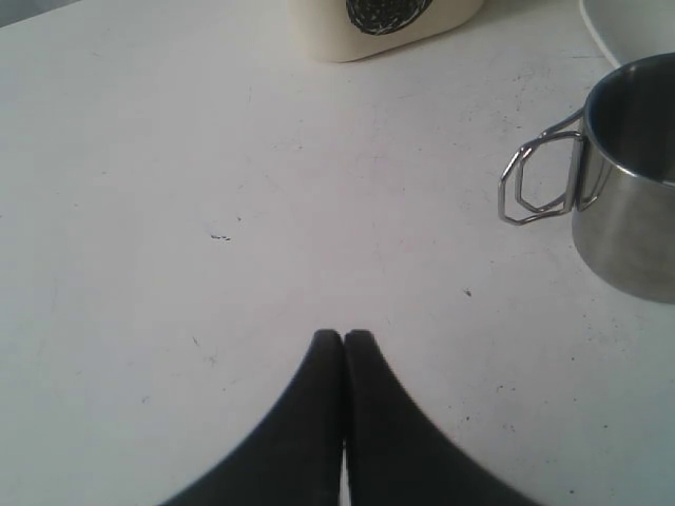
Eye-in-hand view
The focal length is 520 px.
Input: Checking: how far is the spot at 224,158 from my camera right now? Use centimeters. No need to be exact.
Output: Roughly 37 centimeters.
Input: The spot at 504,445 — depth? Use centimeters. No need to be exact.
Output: Roughly 21 centimeters.
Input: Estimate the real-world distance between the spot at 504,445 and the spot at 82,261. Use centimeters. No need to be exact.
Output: Roughly 26 centimeters.
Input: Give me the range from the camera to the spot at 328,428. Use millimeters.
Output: Roughly 78 millimeters.
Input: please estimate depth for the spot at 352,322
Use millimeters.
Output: Roughly 259 millimeters.
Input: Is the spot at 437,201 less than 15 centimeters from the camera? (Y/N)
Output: N.
